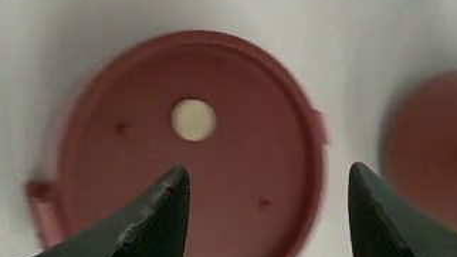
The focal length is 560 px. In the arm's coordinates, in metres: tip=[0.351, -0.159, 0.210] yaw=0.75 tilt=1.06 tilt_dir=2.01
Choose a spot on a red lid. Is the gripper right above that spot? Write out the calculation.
Red lid: at (202, 101)
Where the gripper would land: (105, 170)
Gap right in the image ≈ 0.036 m
Gap up in the image ≈ 0.036 m
Image right, in the arm's axes = (cos(yaw), sin(yaw)) = (cos(0.75), sin(0.75)) = (0.732, 0.682)
Image up, in the arm's axes = (-sin(yaw), cos(yaw)) = (-0.682, 0.732)
Move = gap right * image right + gap up * image up = 0.036 * (0.732, 0.682) + 0.036 * (-0.682, 0.732) = (0.002, 0.051) m
Goal = tip + move = (0.351, -0.159) + (0.002, 0.051) = (0.353, -0.108) m
Distance to move = sqrt(0.002^2 + 0.051^2) = 0.051 m
Lined up (within 0.02 m)? 0.051 >= 0.02, so no
